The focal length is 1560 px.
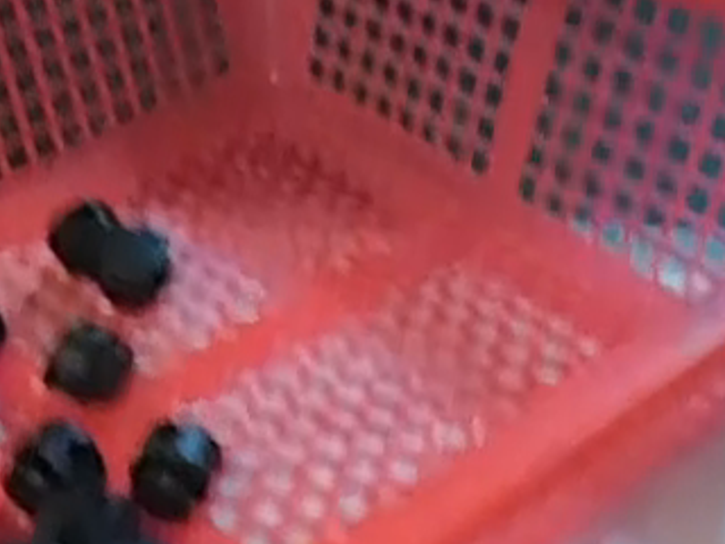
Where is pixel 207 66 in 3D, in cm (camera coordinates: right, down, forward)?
(-4.1, -5.4, 40.9)

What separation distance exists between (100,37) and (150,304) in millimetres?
82

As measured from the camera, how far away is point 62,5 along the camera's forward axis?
0.39 meters

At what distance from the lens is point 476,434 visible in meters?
0.33

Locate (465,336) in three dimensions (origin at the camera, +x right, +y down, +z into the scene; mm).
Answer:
(23, 14, 343)

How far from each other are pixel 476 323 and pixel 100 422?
8.6cm

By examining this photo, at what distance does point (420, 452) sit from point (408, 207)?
0.08 metres

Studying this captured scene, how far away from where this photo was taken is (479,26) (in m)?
0.38

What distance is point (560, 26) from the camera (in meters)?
0.36

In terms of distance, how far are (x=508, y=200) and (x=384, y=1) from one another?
6.2cm

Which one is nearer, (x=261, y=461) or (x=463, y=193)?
(x=261, y=461)

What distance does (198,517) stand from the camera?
11.82 inches

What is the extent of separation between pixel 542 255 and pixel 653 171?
1.46 inches

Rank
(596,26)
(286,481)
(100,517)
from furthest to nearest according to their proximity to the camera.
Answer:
(596,26)
(286,481)
(100,517)

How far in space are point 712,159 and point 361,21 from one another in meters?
0.11

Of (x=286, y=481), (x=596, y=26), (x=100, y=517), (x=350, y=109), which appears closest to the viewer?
(x=100, y=517)

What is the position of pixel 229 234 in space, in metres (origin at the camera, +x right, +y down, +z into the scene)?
(-0.032, -0.009, 0.373)

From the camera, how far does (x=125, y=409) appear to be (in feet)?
1.05

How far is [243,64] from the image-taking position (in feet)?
1.36

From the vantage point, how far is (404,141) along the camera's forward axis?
1.293 feet

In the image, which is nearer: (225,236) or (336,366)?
(336,366)

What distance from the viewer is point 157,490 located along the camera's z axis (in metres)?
0.29

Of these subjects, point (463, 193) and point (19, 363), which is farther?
point (463, 193)
